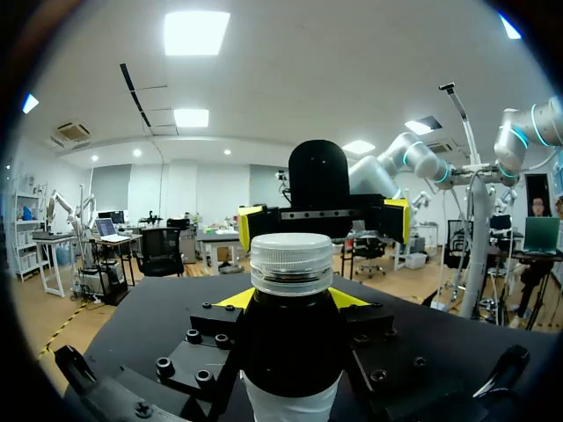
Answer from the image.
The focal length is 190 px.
How far into the scene is the point at (x=218, y=177), counting from the camera in m? Use a full sentence.
The depth of the point at (x=218, y=177) is 3.3 m.
If I'm looking through this camera, how far away is the point at (x=361, y=145) in m? Use a full sentence.
Relative to the camera, the point at (x=361, y=145) sits at a depth of 3.0 m.
Would you say the point at (x=162, y=272) lies more than 0.91 m from where the camera is? Write 1 for yes and 0 for no.
1
Relative to the camera, is the point at (x=240, y=176) farther off than the point at (x=139, y=299)? Write 1 for yes and 0 for no.
1
